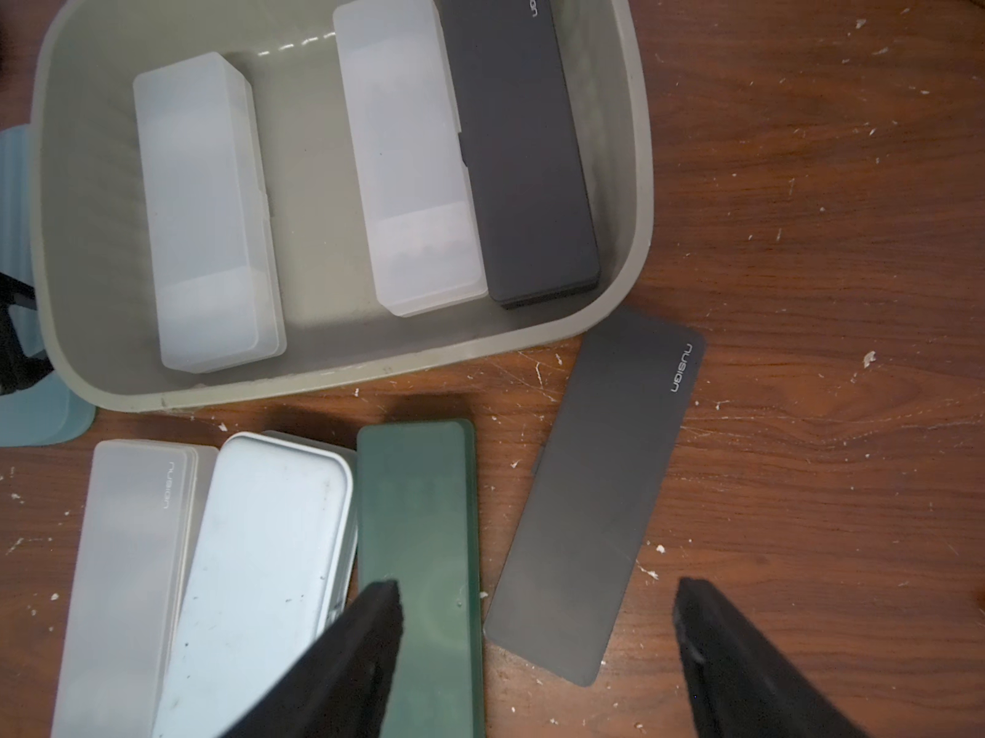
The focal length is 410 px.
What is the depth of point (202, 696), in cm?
24.2
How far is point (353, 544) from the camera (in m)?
0.263
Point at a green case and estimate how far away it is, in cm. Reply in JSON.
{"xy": [417, 459], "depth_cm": 24.9}
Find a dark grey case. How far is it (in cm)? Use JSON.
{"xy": [627, 398], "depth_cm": 24.1}
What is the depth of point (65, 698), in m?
0.259
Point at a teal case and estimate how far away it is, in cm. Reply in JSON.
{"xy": [40, 416], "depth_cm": 29.3}
